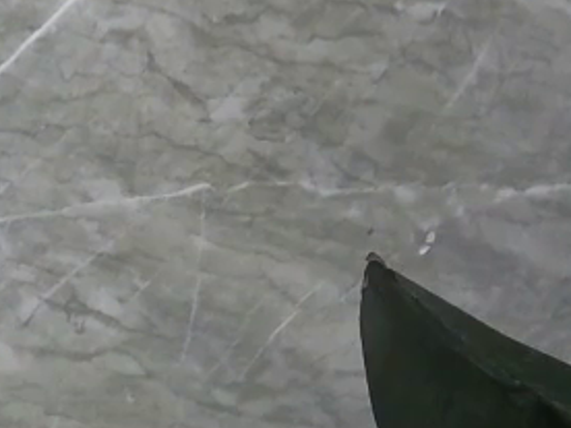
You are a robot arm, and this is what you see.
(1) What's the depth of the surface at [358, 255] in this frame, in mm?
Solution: 310
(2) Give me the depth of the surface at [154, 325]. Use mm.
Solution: 307
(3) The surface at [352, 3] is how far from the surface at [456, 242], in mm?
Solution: 95
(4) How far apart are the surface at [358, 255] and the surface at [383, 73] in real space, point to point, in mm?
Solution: 67
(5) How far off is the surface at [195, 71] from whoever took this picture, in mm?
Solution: 295
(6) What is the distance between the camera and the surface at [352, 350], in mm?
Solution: 315
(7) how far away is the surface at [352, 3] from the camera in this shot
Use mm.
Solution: 296
